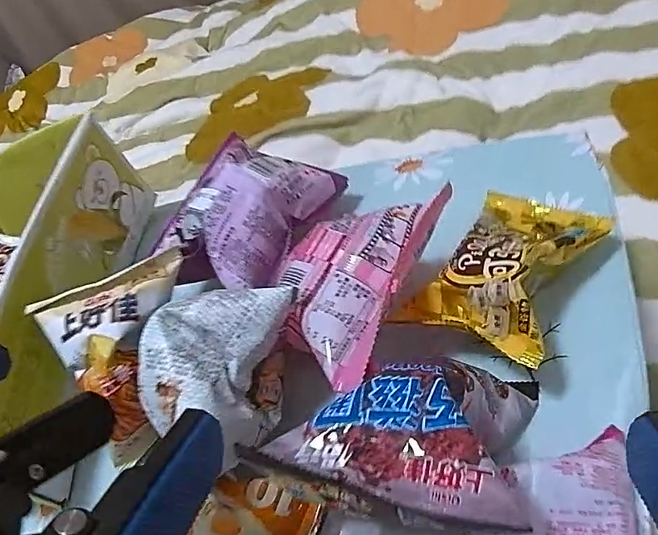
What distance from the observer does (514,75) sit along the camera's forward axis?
613 mm

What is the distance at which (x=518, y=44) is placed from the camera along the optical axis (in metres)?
0.64

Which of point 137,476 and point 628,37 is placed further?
point 628,37

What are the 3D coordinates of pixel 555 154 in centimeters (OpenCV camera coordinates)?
(15.3, -7.9, 30.7)

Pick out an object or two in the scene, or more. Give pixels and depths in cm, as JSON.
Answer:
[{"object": "red-and-blue packet", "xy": [412, 421], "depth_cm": 16.4}, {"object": "gold packet", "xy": [501, 276], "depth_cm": 20.9}, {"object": "green-striped flower quilt", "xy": [501, 50], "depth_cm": 64.9}]

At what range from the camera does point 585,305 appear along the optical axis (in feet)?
0.77

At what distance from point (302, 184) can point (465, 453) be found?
0.20 m

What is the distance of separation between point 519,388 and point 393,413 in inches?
3.70

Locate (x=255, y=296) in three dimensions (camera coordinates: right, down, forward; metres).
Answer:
(-0.035, 0.014, 0.233)

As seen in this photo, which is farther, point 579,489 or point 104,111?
point 104,111

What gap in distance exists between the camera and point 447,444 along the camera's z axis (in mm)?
156

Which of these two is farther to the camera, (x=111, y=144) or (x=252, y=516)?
(x=111, y=144)

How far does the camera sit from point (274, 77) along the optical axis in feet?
2.62

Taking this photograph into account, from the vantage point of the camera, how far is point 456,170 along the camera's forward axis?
1.082 feet

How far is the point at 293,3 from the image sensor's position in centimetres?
91.1

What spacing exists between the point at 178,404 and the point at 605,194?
0.27 metres

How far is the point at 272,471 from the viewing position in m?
0.18

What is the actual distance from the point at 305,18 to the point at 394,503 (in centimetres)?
91.2
